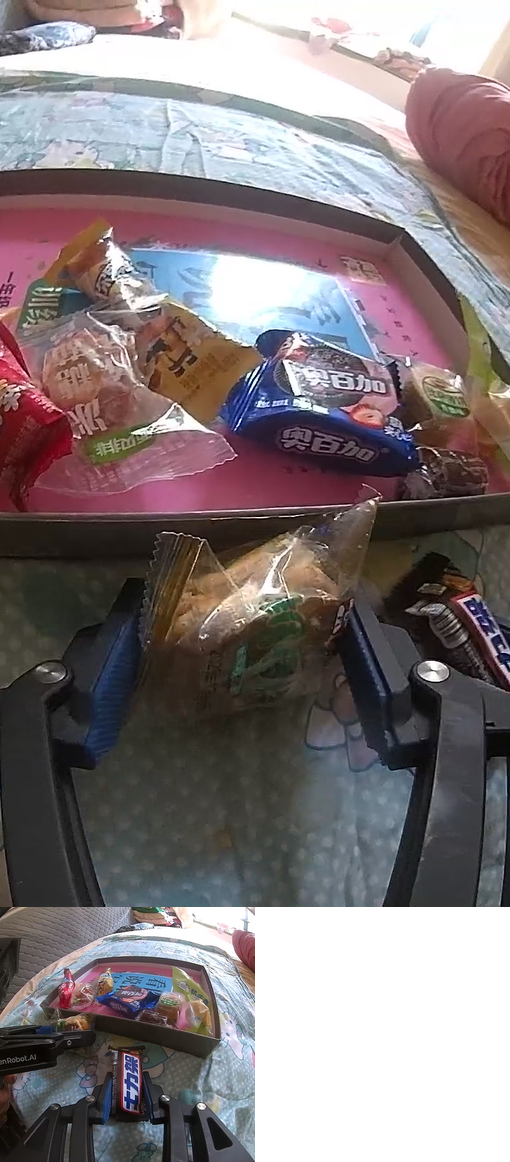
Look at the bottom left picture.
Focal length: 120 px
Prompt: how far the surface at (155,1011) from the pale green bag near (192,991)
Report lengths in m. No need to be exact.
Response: 0.06

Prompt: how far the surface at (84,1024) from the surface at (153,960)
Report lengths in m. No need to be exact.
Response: 0.24

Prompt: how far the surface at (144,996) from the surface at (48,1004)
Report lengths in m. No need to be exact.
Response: 0.20

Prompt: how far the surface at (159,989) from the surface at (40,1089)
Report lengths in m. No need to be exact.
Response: 0.25

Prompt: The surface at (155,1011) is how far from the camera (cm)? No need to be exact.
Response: 14

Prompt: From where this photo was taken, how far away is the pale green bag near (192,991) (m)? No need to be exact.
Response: 0.13

